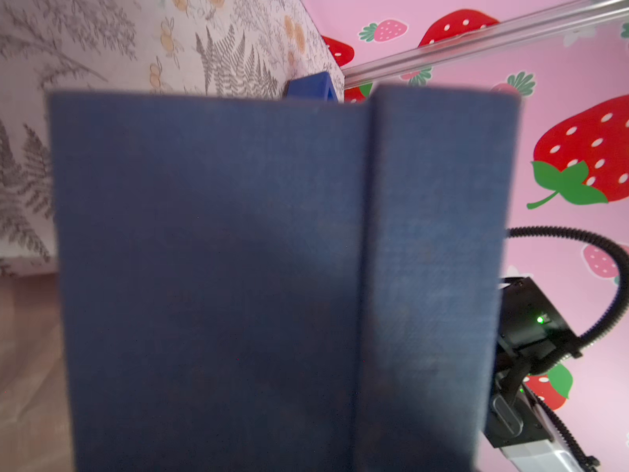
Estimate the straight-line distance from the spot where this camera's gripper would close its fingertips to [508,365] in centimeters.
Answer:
32.0

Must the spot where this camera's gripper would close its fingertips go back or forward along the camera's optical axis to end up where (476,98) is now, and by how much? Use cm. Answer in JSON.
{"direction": "back", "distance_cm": 4.5}

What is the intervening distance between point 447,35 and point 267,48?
47.7 cm

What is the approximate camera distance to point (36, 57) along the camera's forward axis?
0.136m

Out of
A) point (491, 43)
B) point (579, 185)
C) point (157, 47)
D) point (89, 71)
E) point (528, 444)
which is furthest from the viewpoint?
point (491, 43)

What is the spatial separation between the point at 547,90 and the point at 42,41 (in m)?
0.789

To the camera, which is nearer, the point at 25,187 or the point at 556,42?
the point at 25,187

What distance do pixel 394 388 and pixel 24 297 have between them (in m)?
0.198

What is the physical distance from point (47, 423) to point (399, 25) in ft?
2.489

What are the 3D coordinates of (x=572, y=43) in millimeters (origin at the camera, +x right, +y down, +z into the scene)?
(484, -342, 592)

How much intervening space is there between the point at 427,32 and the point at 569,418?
2.624 feet

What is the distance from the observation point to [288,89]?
1.316 ft

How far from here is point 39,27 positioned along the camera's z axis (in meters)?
0.138

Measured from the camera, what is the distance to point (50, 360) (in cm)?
14.0

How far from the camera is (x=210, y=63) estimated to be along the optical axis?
263mm

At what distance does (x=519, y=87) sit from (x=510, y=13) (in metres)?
0.131

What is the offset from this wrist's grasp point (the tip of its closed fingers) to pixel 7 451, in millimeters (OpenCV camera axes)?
(-159, 58, 30)

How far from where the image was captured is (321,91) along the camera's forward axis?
0.378 metres

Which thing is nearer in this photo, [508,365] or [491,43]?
[508,365]

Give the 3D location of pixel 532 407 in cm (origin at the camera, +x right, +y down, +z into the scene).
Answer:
(24.2, 18.1, 32.4)

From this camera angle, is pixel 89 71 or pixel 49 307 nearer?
pixel 49 307

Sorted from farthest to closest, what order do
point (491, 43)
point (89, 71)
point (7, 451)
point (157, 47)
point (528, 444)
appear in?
point (491, 43) → point (528, 444) → point (157, 47) → point (89, 71) → point (7, 451)

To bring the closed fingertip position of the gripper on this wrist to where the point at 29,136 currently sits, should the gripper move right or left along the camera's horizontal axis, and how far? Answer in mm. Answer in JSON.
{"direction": "left", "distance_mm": 150}

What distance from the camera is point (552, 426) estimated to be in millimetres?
348

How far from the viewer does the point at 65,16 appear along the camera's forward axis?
150 millimetres

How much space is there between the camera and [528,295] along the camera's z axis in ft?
0.967
